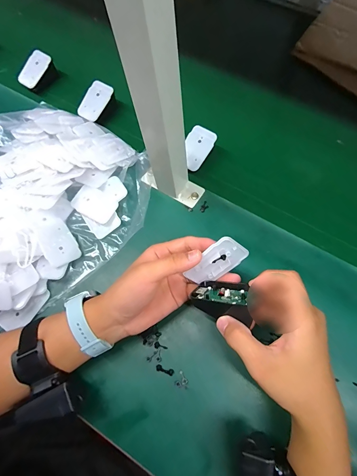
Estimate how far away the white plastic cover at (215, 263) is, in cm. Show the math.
Edge pixels: (190, 280), (239, 243)
Real size ≈ 6.7 cm
Size in the image = √((239 - 190)² + (280 - 243)²) = 61 px
Focal length ≈ 280 px
Distance = focal length · real size / size in the image = 280 · 6.7 / 61 = 30.8 cm
